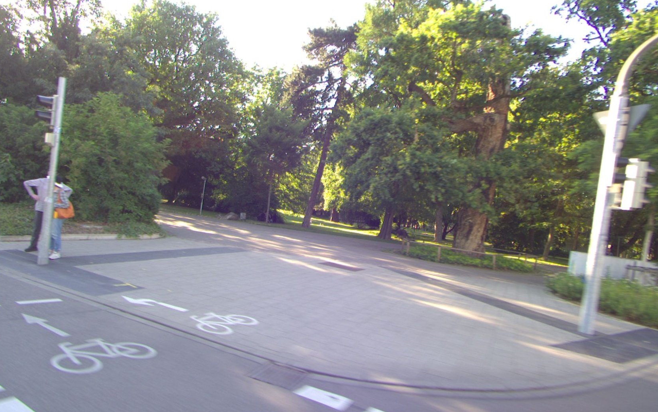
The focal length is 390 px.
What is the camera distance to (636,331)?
7975 mm

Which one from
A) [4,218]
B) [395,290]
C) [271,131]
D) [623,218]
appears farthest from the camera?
[623,218]

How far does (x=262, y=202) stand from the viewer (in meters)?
42.0

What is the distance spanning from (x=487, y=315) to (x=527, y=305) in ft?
8.27

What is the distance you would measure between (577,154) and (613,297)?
4.69m

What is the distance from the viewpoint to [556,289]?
11.8m

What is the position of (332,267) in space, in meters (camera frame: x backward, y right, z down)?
(-11.56, 0.09, 1.75)

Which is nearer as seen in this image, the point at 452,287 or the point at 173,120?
the point at 452,287

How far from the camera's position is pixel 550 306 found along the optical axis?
9683mm

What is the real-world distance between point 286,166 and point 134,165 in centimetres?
1869

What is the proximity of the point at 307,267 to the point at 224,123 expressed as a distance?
82.0 ft

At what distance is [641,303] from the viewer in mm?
9172

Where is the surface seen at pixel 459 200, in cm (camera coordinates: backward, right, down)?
(-1621, 530, -22)

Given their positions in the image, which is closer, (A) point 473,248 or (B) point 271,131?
(A) point 473,248

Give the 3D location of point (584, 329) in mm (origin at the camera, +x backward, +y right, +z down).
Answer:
(-7164, 4595, 2141)

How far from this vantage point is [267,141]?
2928 cm

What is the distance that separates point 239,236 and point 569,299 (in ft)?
42.1

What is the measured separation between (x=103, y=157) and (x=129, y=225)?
85.6 inches

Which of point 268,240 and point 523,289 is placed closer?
point 523,289

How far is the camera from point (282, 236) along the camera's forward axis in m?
21.3

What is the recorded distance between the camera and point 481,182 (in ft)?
58.0

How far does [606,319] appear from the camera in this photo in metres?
9.01

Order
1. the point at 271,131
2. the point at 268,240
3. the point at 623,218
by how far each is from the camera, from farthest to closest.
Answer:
1. the point at 623,218
2. the point at 271,131
3. the point at 268,240
